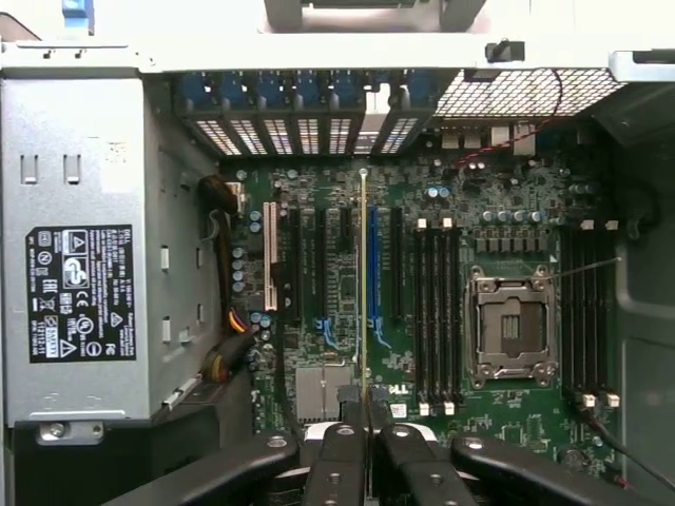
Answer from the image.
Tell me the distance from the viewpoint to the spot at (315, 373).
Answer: approximately 33.4 cm
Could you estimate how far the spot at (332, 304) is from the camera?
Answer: approximately 34.2 cm
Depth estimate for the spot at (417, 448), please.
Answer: approximately 10.1 cm
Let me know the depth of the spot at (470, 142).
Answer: approximately 33.0 cm
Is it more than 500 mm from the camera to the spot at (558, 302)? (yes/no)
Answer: no
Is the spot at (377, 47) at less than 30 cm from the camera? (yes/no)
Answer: yes
